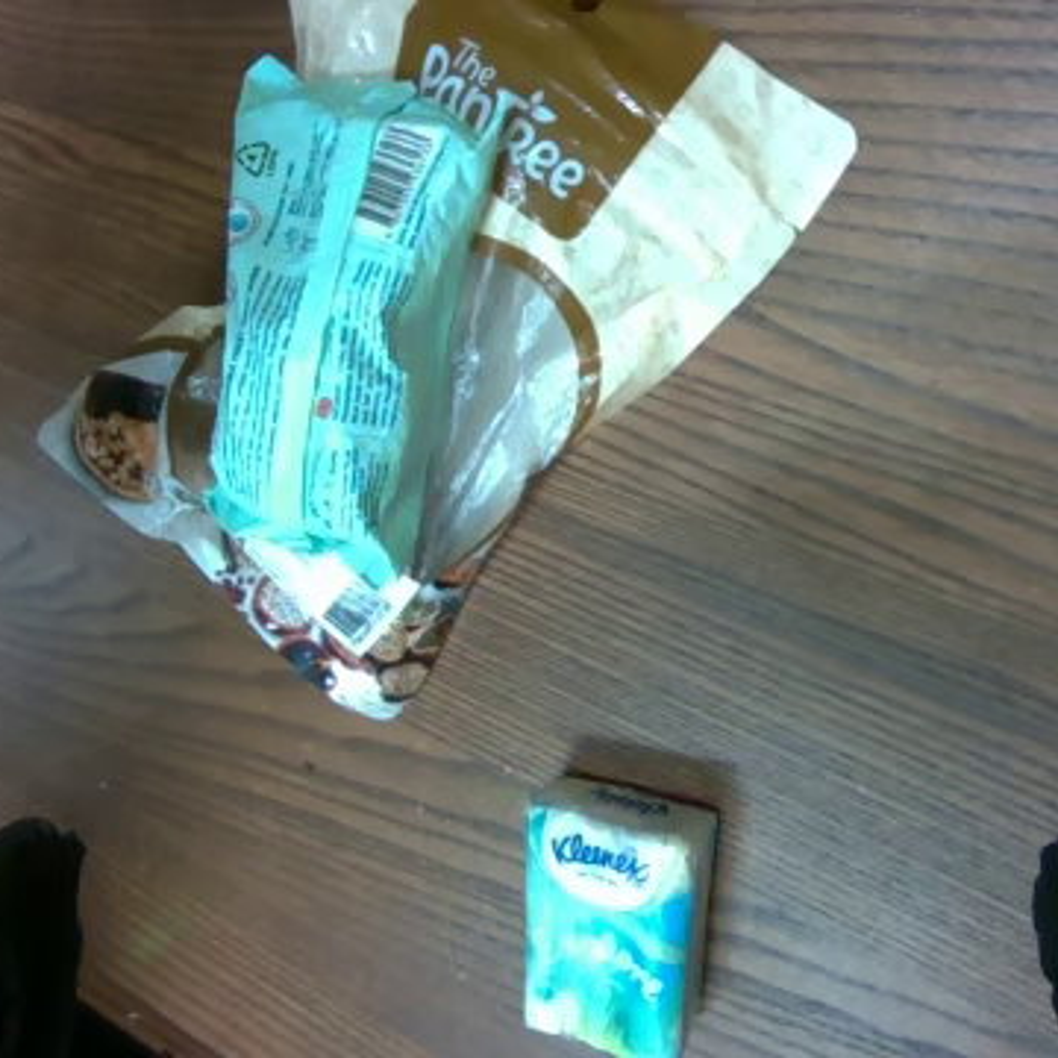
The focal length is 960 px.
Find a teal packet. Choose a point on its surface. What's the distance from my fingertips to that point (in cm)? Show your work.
Where the fingertips would meet: pixel (580, 874), depth ≈ 9.5 cm
Teal packet: pixel (360, 163), depth ≈ 23.1 cm
Forward = object depth - fingertip depth = 23.1 - 9.5 = 13.6 cm
Right of the fingertips ≈ -5.4 cm
Down from the fingertips ≈ -12.3 cm
Total distance = √(forward² + right² + down²) = √(13.6² + (-5.4)² + (-12.3)²) = 19.1 cm
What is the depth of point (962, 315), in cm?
23.3
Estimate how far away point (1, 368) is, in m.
0.378
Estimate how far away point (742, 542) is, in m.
0.265
